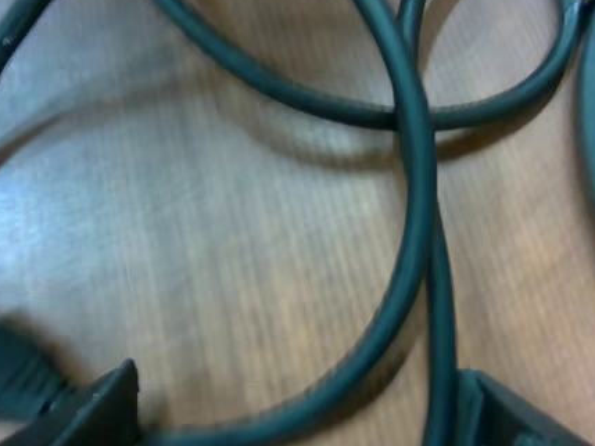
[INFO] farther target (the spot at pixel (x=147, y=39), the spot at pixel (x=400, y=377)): The spot at pixel (x=147, y=39)
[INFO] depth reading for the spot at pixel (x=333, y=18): 4.6 inches
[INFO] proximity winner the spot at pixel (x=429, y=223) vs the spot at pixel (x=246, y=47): The spot at pixel (x=429, y=223)
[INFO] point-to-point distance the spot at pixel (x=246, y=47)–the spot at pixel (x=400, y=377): 3.5 inches
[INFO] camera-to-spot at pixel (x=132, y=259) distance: 4.2 inches
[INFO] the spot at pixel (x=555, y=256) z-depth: 3.9 inches
